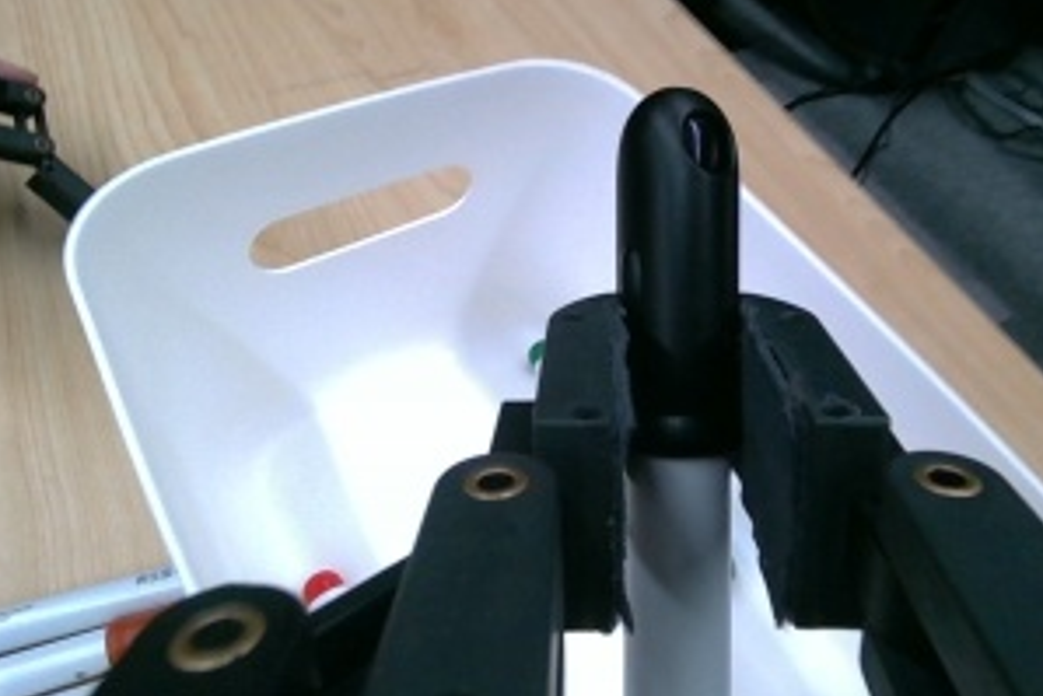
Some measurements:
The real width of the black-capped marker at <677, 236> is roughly 0.015 metres.
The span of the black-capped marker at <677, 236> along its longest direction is 0.048 metres.
